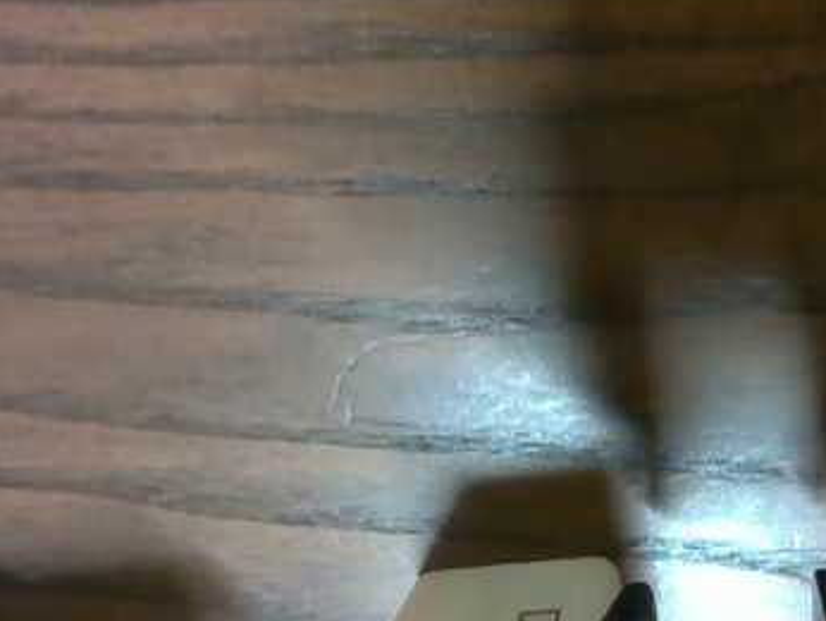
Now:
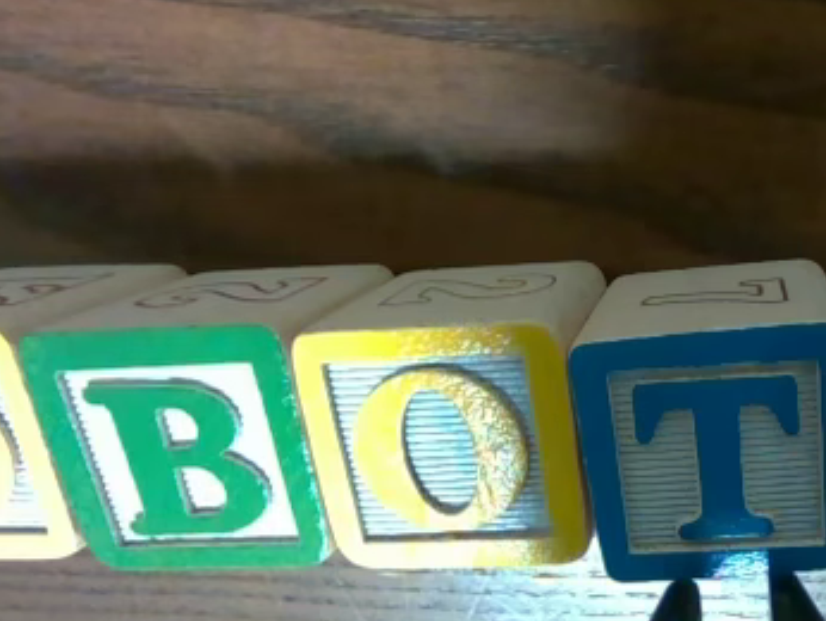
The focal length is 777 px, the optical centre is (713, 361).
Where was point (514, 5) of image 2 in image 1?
[58, 458]
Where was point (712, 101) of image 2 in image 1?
[263, 523]
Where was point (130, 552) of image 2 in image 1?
out of view
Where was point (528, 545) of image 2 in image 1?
out of view
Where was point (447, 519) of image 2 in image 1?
out of view
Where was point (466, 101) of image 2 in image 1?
[37, 532]
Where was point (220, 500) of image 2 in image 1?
out of view
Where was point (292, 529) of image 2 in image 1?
out of view
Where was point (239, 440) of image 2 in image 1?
out of view
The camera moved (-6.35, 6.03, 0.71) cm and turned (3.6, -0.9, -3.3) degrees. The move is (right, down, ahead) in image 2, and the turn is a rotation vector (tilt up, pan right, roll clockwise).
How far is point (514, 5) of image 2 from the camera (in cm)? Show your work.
In image 1: (58, 458)
Lens distortion: too large to triangulate
Depth ≈ 9.9 cm
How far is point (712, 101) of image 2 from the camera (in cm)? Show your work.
In image 1: (263, 523)
Lens distortion: small
With the camera's turn undone = (263, 523) rotated by (-3.6, 0.9, 3.3) degrees = (263, 547)
Disparity in x = 263 − 712 = -449 px
Pixels from centre = 263 − 713 = -450 px
Depth = (focal length × move right − pixels from centre × move ahead) ÷ disparity = (777 × (-6.35) − (-450) × 0.71) ÷ (-449) = (-4933.95 − (-319.5)) ÷ (-449) = -4614.45 ÷ (-449) = 10.3 cm
